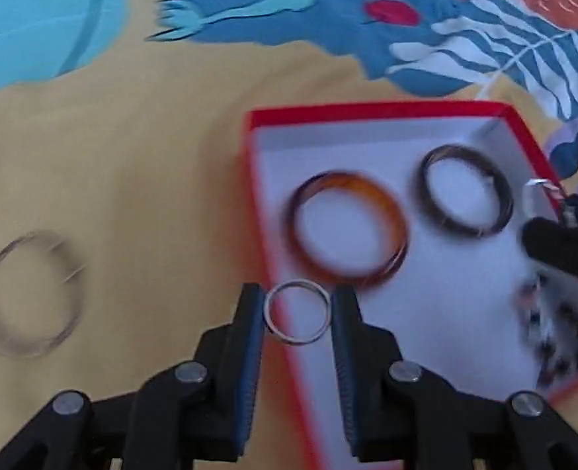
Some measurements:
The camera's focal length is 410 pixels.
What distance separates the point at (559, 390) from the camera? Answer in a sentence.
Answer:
Relative to the camera, the point at (559, 390) sits at a depth of 19.7 cm.
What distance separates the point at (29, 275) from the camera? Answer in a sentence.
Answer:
Relative to the camera, the point at (29, 275) sits at a depth of 20.1 cm.
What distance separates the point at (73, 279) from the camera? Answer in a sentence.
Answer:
Relative to the camera, the point at (73, 279) sits at a depth of 20.5 cm.
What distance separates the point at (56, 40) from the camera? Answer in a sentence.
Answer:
Relative to the camera, the point at (56, 40) sits at a depth of 28.9 cm.
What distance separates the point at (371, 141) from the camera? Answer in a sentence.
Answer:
Relative to the camera, the point at (371, 141) sits at a depth of 26.6 cm.
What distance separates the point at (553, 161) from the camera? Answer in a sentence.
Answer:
Relative to the camera, the point at (553, 161) sits at a depth of 29.3 cm.
